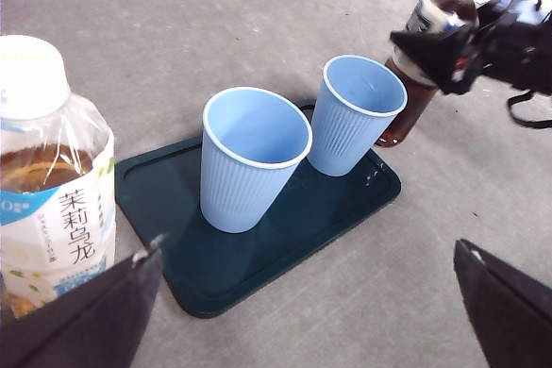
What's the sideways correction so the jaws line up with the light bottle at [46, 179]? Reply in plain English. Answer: Laterally, the light bottle at [46, 179] lies away from the gripper tips by 10.9 cm left.
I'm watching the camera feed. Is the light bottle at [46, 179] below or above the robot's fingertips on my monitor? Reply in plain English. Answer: The light bottle at [46, 179] appears above the robot's fingertips in the shot.
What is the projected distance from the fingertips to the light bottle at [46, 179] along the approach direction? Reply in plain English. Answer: Measured along the approach axis, the fingertips are short of the light bottle at [46, 179] by 5.8 cm.
